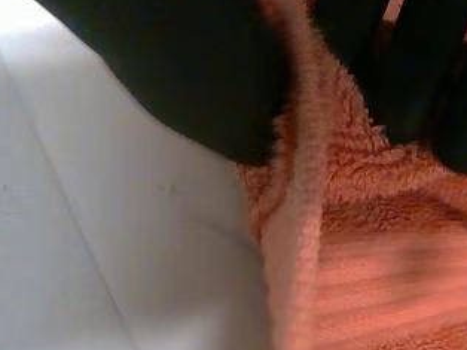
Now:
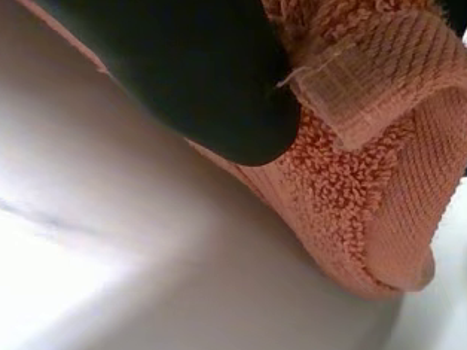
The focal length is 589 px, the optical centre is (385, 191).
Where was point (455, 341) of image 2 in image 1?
out of view
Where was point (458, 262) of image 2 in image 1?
out of view
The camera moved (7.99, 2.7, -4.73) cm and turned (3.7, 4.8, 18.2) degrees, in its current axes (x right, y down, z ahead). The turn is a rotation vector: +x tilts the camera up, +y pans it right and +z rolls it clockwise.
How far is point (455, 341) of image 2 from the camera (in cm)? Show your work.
In image 1: out of view, so can't triangulate
Estimated depth ≈ 25.9 cm
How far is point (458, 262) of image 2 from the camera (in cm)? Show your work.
In image 1: out of view, so can't triangulate
Estimated depth ≈ 30.1 cm
